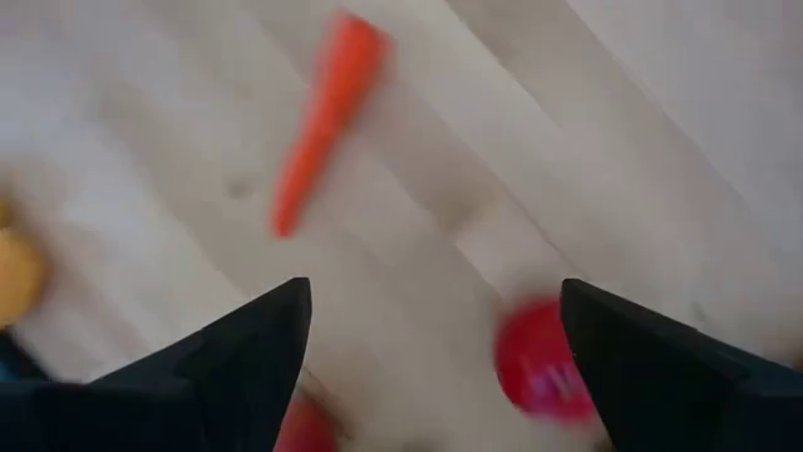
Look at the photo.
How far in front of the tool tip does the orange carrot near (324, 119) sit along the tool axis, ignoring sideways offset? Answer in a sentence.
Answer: Along the gripper's pointing direction, the orange carrot near (324, 119) lies ahead of the fingertips by 156 mm.
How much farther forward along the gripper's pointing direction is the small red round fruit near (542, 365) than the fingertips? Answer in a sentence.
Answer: The forward offset of the small red round fruit near (542, 365) from the gripper's fingertips along the gripper's pointing direction is 74 mm.
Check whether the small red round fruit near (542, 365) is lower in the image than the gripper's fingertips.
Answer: Yes.
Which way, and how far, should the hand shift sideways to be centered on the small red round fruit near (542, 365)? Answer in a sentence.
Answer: Relative to the jaws, the side-to-side position of the small red round fruit near (542, 365) is 61 mm to the right.
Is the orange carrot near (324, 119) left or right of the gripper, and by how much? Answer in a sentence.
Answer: The left-right offset of the orange carrot near (324, 119) with respect to the end effector is 59 mm to the left.
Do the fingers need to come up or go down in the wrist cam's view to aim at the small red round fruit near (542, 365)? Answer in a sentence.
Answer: From the wrist cam's viewpoint, getting the tool on the small red round fruit near (542, 365) means going down.
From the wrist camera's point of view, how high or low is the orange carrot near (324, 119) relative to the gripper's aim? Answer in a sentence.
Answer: Seen from the wrist camera, the orange carrot near (324, 119) sits off the gripper axis vertically, at 30 mm up.
